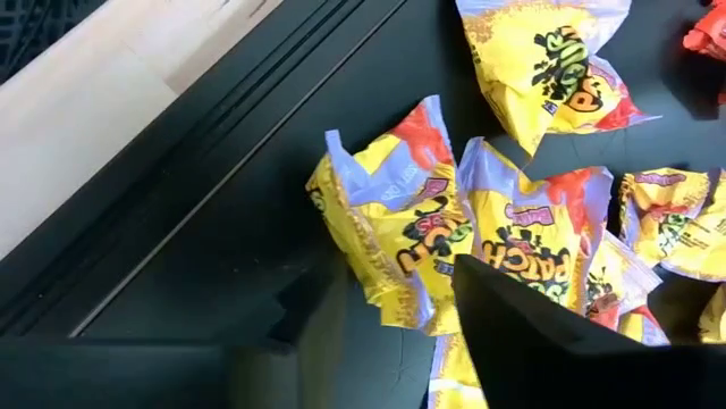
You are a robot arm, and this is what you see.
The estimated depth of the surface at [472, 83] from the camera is 0.147 m.
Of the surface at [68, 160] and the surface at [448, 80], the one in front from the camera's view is the surface at [68, 160].
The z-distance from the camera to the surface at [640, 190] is 0.188 m.
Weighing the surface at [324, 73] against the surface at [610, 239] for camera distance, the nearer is the surface at [324, 73].
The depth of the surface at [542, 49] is 0.131 m.
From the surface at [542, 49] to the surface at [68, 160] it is 0.147 m.
